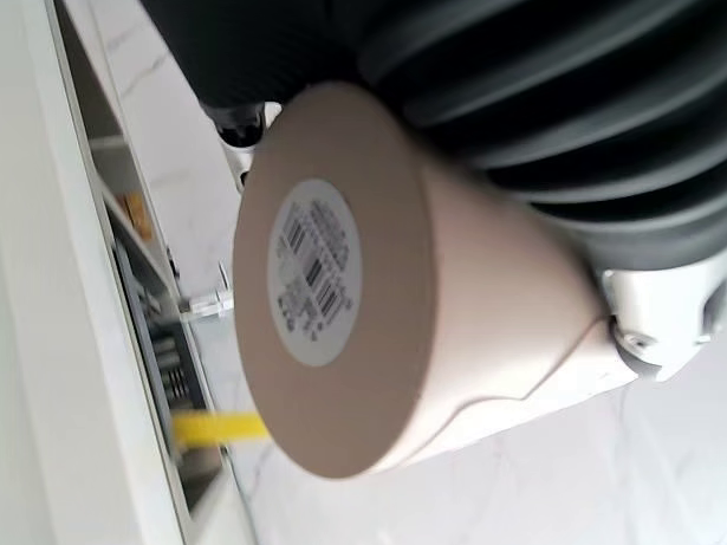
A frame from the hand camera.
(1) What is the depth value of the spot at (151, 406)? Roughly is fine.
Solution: about 25 cm
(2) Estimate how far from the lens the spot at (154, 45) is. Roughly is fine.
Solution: about 108 cm
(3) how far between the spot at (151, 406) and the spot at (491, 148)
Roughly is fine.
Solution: about 28 cm
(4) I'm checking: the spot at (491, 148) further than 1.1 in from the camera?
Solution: yes
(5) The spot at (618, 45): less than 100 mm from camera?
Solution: yes
